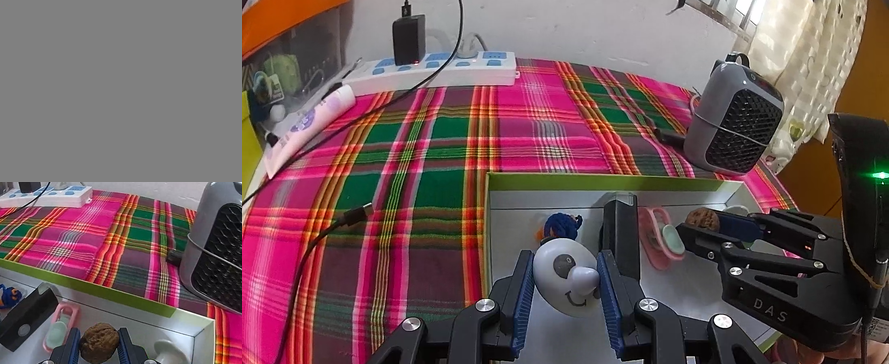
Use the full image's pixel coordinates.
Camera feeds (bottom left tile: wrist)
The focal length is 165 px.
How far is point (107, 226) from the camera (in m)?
0.249
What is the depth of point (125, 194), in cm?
34.3
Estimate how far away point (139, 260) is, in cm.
19.6
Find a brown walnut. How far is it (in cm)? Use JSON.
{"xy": [99, 346], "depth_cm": 10.0}
